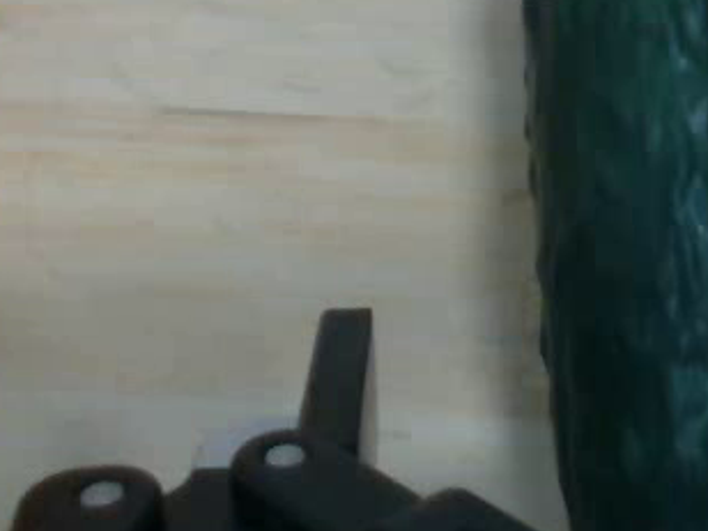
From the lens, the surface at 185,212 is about 235 mm away.
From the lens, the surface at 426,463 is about 225 mm away.
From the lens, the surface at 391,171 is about 231 mm away.
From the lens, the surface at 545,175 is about 197 mm away.
